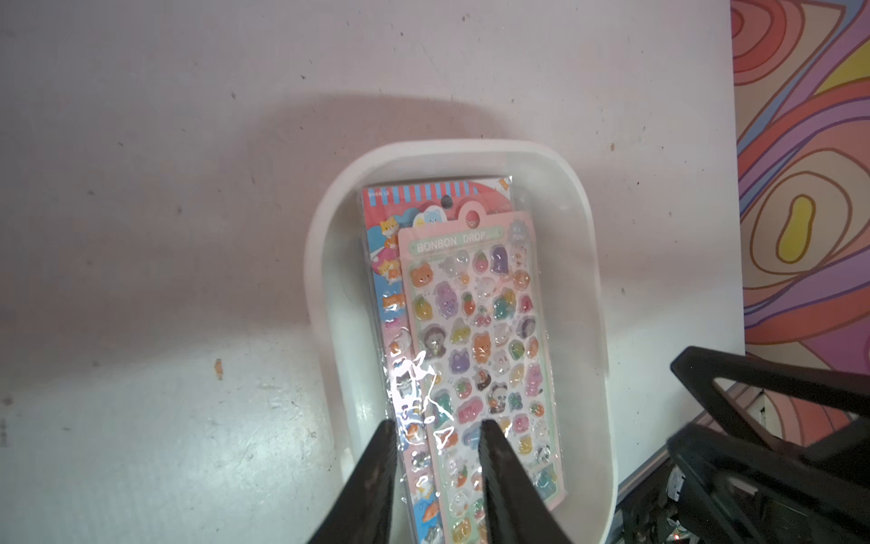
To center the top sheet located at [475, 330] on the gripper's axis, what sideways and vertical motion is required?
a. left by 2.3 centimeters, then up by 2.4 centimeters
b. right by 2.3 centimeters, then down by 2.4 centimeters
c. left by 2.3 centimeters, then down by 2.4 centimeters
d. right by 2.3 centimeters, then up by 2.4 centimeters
b
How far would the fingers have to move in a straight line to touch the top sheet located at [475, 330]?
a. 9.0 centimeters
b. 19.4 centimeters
a
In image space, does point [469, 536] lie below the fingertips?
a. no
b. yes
b
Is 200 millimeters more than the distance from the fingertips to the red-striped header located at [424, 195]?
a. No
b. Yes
b
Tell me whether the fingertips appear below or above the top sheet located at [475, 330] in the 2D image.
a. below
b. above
a
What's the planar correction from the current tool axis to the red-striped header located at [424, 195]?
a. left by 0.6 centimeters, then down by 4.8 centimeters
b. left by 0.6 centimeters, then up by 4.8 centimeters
b
